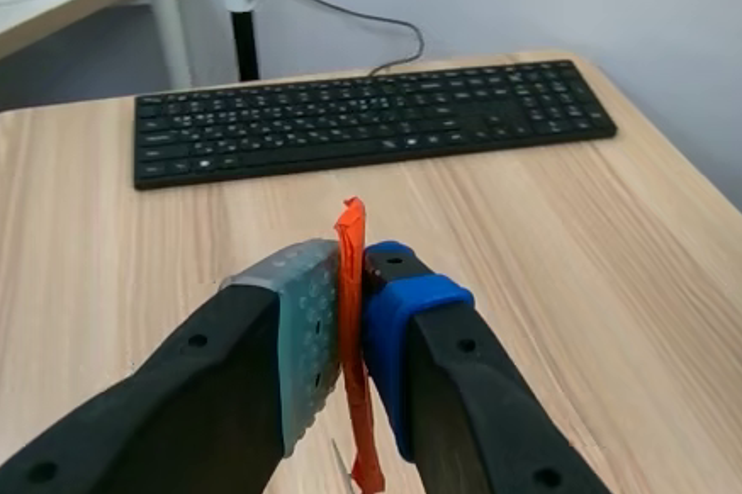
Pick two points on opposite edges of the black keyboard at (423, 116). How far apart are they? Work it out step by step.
Real span ≈ 41.2 cm
Endpoints: (134, 143), (597, 101)
Apparent span = sqrt((597 - 134)^2 + (143 - 101)^2) = 465 px
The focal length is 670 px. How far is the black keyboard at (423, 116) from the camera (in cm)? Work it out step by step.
Depth = focal length * real span / apparent span = 670 * 41.2 / 465 = 59.4 cm
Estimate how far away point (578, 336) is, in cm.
43.9
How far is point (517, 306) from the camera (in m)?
0.456
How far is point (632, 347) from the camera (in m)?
0.436
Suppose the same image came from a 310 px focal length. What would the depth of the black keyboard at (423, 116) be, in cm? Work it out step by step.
Depth = focal length * real span / apparent span = 310 * 41.2 / 465 = 27.5 cm
